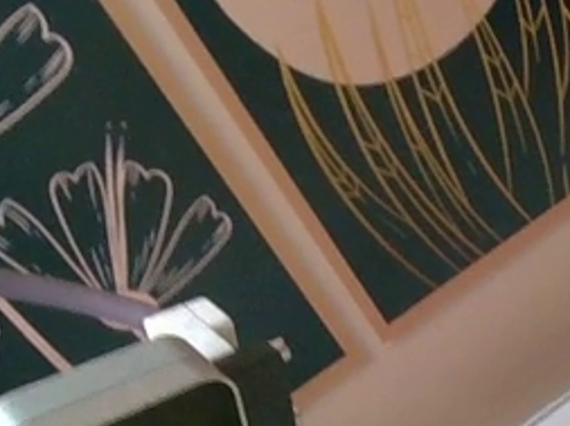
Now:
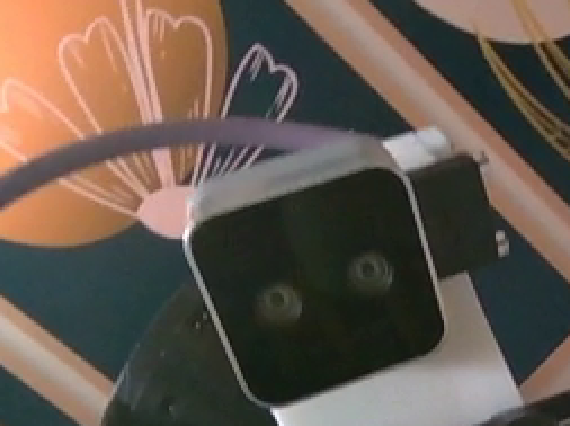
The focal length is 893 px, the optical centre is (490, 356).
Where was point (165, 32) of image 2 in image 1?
out of view
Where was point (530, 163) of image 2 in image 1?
[308, 199]
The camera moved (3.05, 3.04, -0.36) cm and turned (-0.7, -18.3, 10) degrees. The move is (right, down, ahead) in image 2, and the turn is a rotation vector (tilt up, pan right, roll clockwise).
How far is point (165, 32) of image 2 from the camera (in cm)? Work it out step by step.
In image 1: out of view, so can't triangulate
Estimated depth ≈ 63.9 cm
